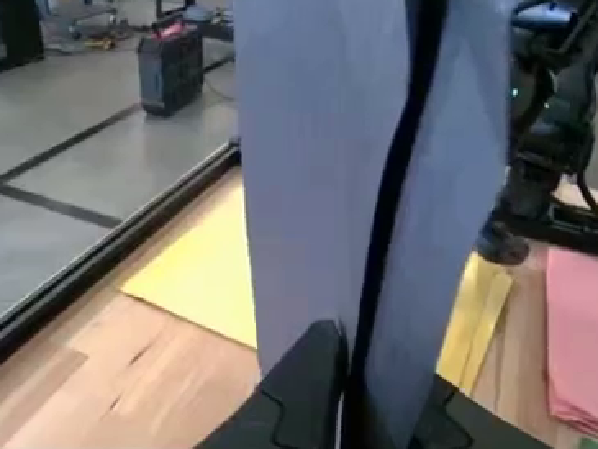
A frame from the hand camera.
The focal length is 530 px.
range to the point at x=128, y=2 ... 4.5 m
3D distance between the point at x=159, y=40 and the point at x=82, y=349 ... 2.9 m
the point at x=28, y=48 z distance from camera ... 3.6 m
